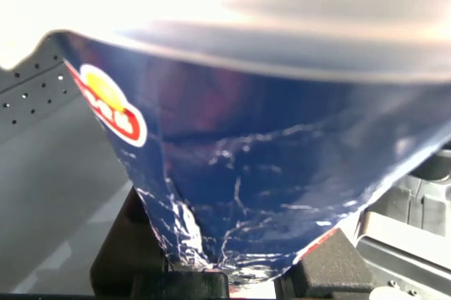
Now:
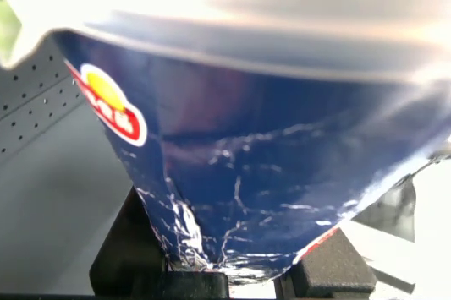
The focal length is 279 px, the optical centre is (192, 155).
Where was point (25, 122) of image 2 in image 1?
[20, 106]
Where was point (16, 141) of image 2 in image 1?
[9, 125]
